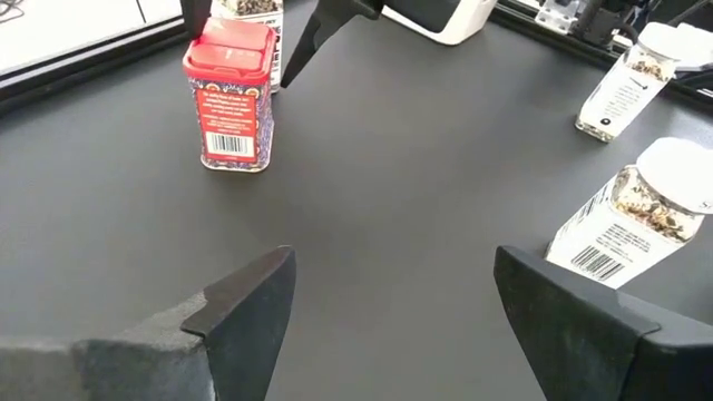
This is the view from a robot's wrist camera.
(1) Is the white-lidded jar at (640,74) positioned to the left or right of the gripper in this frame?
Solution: Right.
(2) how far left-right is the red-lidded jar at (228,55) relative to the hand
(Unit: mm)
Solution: Left: 87 mm.
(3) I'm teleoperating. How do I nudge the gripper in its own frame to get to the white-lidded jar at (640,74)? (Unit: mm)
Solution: Right: 251 mm, up: 56 mm and forward: 260 mm.
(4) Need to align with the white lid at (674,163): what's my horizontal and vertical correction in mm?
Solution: Right: 155 mm and up: 12 mm.
